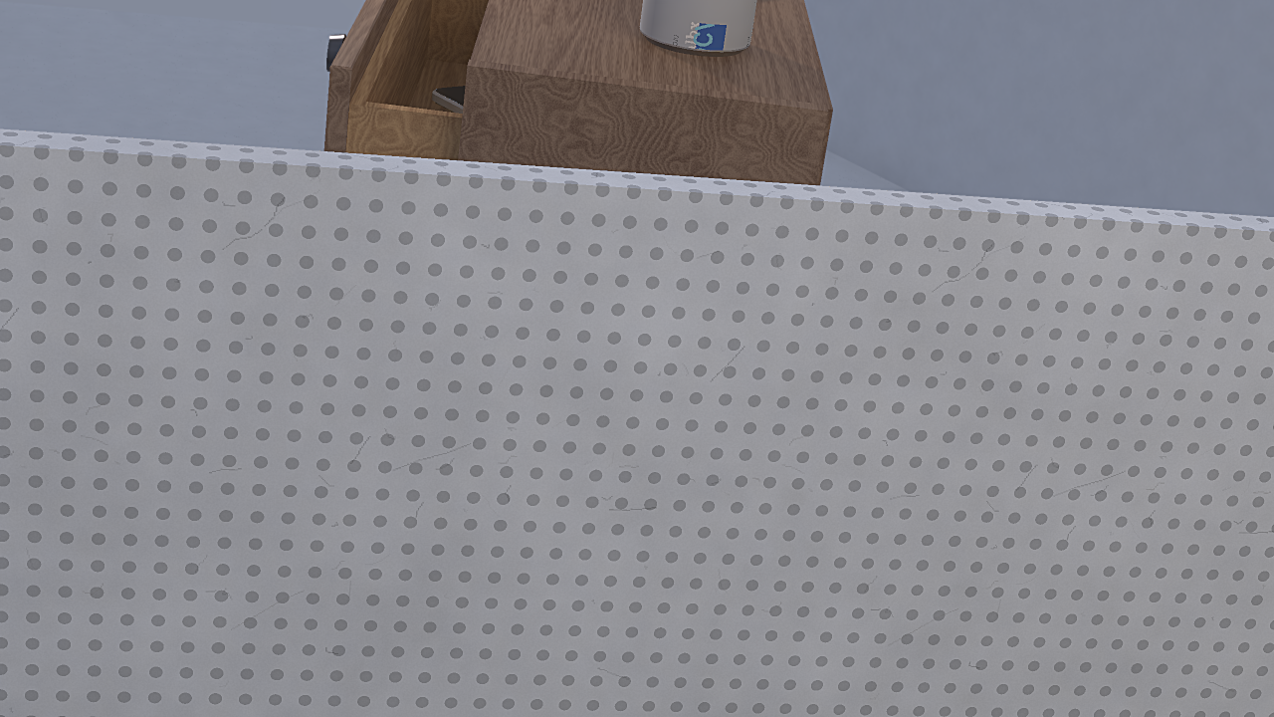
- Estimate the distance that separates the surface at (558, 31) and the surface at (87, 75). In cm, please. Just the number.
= 426
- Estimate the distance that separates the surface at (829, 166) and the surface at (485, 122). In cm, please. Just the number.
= 425
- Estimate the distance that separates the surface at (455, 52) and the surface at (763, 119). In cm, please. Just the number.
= 50
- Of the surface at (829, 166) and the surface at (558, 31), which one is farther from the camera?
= surface at (829, 166)
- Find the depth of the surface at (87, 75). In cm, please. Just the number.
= 526
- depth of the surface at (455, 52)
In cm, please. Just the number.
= 160
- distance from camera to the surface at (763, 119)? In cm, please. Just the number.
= 116
